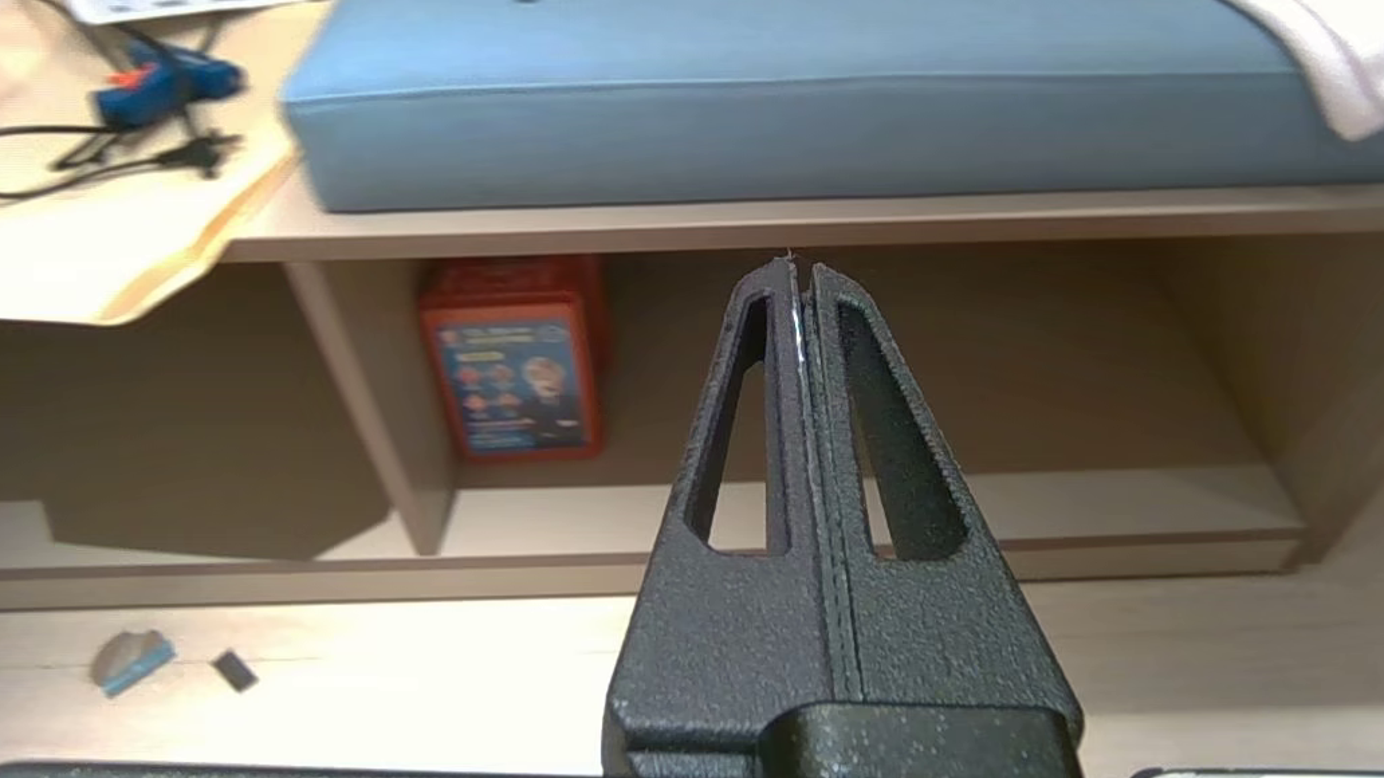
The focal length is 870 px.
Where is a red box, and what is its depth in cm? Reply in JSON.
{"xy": [514, 362], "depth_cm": 76.5}
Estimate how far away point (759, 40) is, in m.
0.517
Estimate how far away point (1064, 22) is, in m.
0.528
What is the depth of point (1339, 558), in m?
0.846
